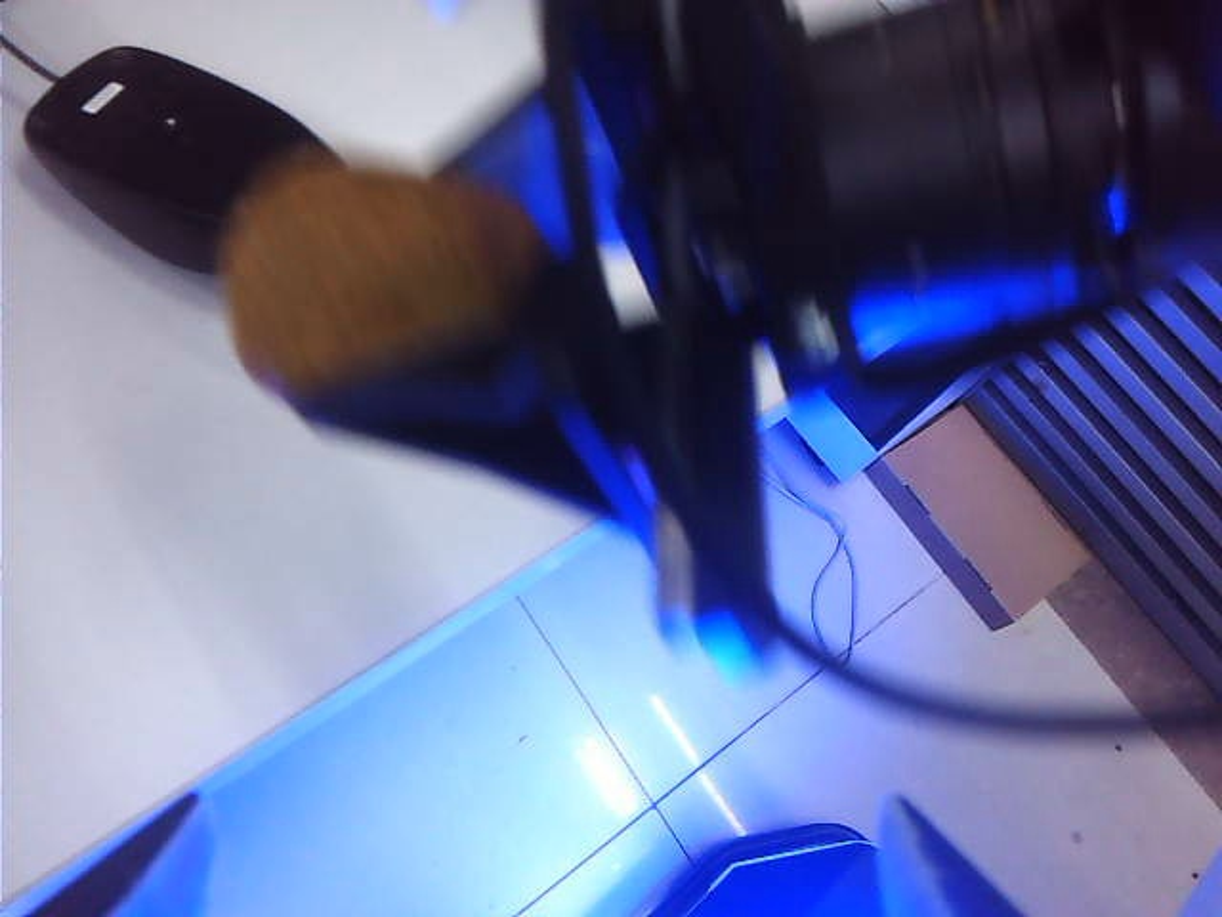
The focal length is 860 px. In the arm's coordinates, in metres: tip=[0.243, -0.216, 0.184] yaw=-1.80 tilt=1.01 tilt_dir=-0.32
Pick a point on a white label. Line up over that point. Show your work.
White label: pixel (104, 96)
Where the gripper would land: (496, 881)
Error right in the image ≈ -0.147 m
Error up in the image ≈ 0.222 m
Image right, in the arm's axes = (cos(yaw), sin(yaw)) = (cos(-1.80), sin(-1.80)) = (-0.227, -0.974)
Image up, in the arm's axes = (-sin(yaw), cos(yaw)) = (0.974, -0.227)
Move = error right · image right + error up · image up = -0.147 · (-0.227, -0.974) + 0.222 · (0.974, -0.227) = (0.250, 0.093) m
Target = tip + move = (0.243, -0.216) + (0.250, 0.093) = (0.493, -0.123) m
Length of the move = √(0.250² + 0.093²) = 0.267 m
Lined up to begin with (within 0.02 m)? 0.267 ≥ 0.02, so no
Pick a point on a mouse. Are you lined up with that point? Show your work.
Mouse: pixel (155, 142)
Where the gripper would land: (496, 881)
Error right in the image ≈ -0.125 m
Error up in the image ≈ 0.203 m
Image right, in the arm's axes = (cos(yaw), sin(yaw)) = (cos(-1.80), sin(-1.80)) = (-0.227, -0.974)
Image up, in the arm's axes = (-sin(yaw), cos(yaw)) = (0.974, -0.227)
Move = error right · image right + error up · image up = -0.125 · (-0.227, -0.974) + 0.203 · (0.974, -0.227) = (0.226, 0.076) m
Target = tip + move = (0.243, -0.216) + (0.226, 0.076) = (0.469, -0.140) m
Length of the move = √(0.226² + 0.076²) = 0.238 m
Lined up (within 0.02 m)? 0.238 ≥ 0.02, so no
